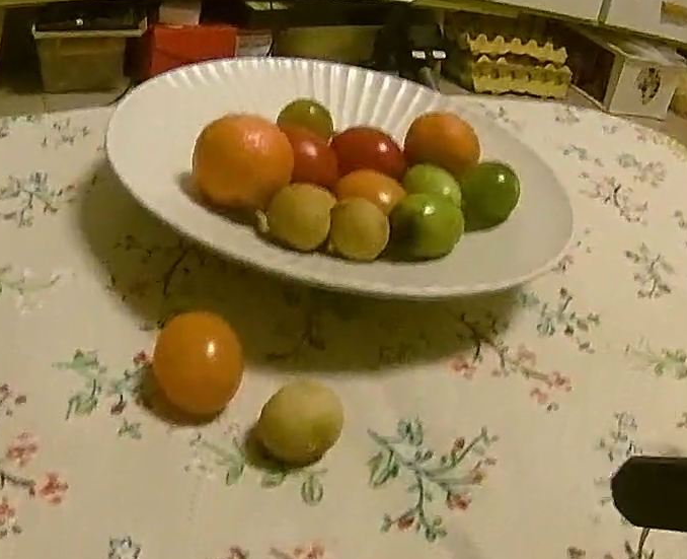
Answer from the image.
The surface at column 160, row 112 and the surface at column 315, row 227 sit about 10.7 cm from each other.
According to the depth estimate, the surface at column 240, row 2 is 123.1 cm from the camera.
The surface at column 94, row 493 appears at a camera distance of 20.8 cm.
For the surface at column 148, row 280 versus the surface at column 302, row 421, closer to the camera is the surface at column 302, row 421.
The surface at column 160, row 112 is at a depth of 34.2 cm.
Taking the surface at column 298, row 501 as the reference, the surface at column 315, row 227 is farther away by 6.8 cm.
